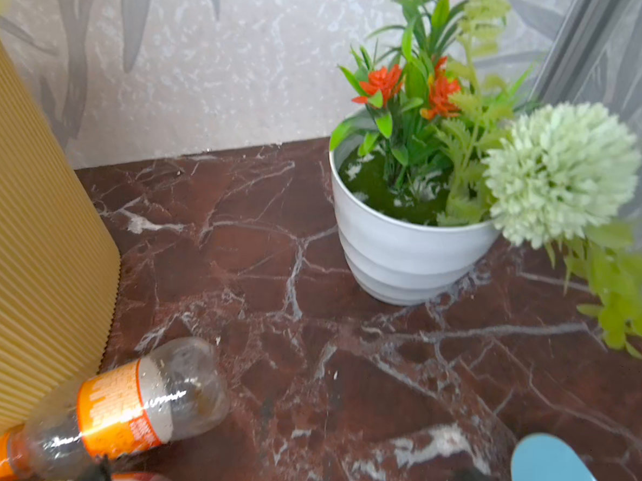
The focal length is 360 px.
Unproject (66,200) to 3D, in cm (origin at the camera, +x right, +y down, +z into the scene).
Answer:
(-19.5, -2.9, 26.0)

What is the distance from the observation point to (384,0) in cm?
39.1

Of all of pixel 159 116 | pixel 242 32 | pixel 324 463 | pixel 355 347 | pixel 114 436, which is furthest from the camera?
pixel 159 116

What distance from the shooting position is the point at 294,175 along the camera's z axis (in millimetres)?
418

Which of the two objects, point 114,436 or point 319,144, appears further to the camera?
point 319,144

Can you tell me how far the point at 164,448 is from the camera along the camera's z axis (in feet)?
0.805

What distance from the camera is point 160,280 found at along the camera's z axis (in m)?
0.334

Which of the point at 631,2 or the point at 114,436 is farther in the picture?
the point at 631,2

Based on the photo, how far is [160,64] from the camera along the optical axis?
15.44 inches

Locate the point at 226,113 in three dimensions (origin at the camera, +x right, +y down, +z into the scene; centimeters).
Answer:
(-11.6, -14.1, 43.9)

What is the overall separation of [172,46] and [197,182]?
0.132 metres

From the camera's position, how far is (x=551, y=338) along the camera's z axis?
0.995 ft

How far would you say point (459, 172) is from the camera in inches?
8.91

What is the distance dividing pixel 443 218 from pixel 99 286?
276 mm

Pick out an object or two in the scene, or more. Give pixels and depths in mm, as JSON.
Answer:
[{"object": "orange-label bottle", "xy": [118, 414], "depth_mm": 206}]

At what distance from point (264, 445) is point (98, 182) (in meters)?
0.348

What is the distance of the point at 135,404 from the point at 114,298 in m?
0.141

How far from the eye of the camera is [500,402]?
272mm
